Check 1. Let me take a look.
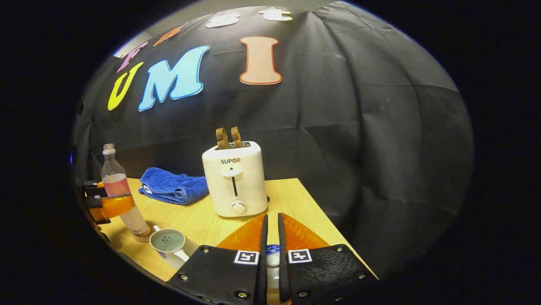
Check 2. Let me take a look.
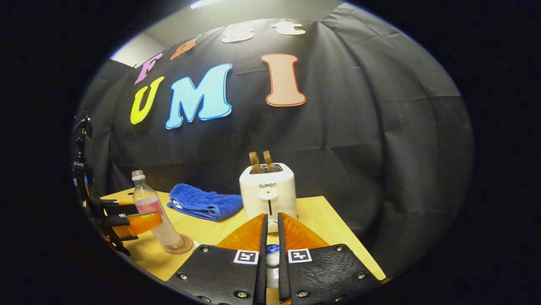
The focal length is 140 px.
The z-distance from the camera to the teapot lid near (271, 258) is 0.071m.
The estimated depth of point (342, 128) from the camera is 0.443m.
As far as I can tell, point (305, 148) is 0.501m from the camera.
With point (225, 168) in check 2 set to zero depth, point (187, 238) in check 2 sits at -0.284m.
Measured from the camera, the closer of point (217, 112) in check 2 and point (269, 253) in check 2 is point (269, 253) in check 2.
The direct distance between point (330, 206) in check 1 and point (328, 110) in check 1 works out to 0.399m.
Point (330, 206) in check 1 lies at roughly 0.457m from the camera.
